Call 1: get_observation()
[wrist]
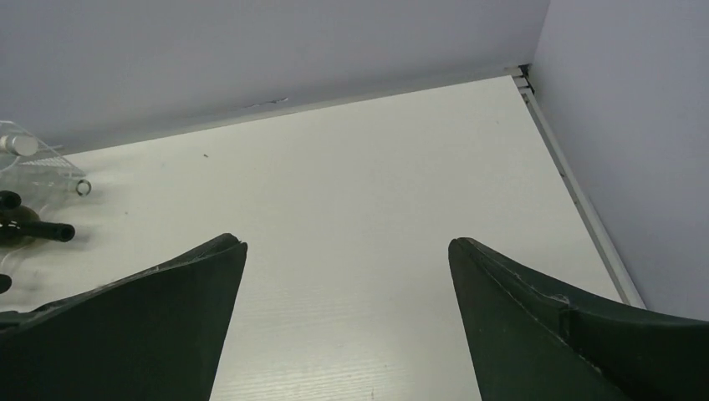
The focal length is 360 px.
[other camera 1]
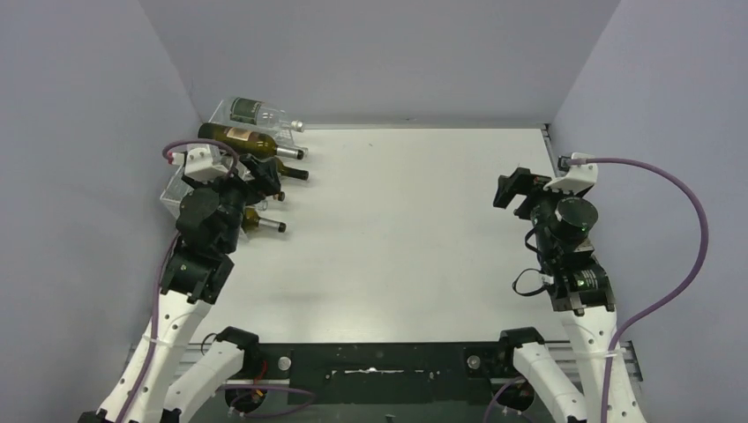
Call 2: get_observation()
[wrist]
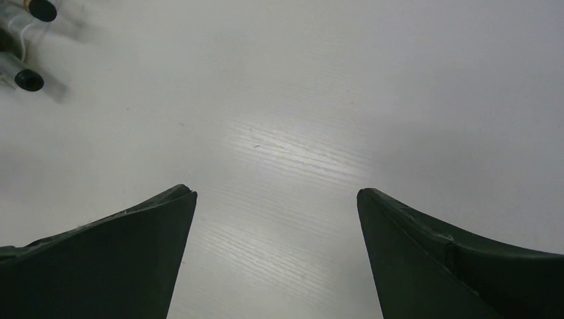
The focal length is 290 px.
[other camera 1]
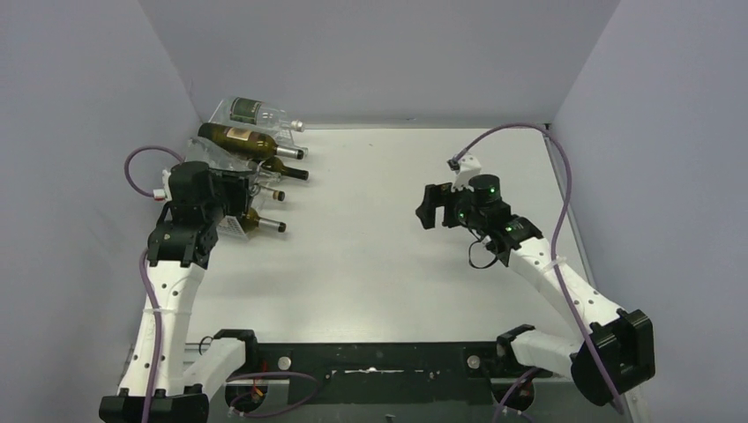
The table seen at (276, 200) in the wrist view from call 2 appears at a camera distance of 0.32 m.
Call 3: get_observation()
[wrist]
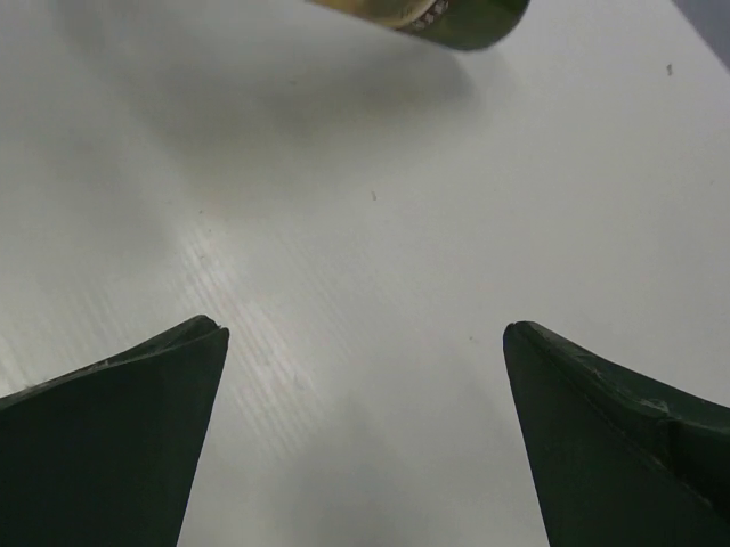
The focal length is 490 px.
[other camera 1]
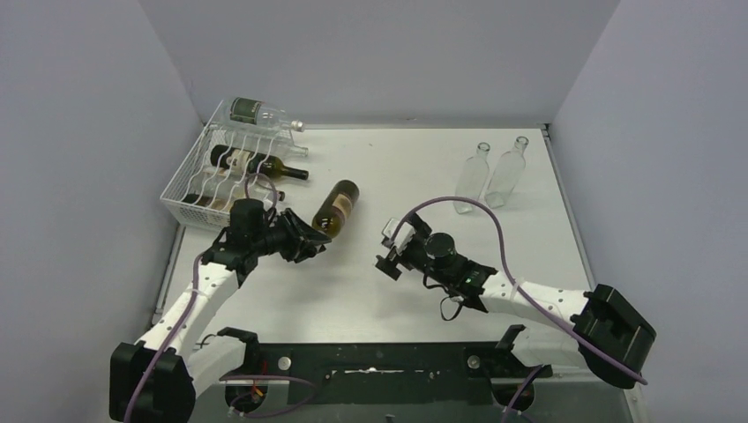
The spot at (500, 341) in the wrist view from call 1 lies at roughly 0.10 m from the camera.
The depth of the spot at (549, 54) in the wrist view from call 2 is 0.27 m.
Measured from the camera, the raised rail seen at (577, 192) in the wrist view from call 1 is 0.51 m away.
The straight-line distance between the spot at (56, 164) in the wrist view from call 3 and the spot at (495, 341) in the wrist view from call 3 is 0.26 m.
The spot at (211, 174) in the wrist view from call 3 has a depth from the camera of 0.28 m.
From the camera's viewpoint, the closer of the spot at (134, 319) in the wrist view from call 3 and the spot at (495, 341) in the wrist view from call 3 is the spot at (134, 319) in the wrist view from call 3.
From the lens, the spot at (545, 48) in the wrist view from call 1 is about 0.61 m away.
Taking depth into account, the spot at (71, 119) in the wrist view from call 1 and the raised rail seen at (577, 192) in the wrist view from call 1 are 0.92 m apart.
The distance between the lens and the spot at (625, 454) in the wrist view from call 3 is 0.08 m.
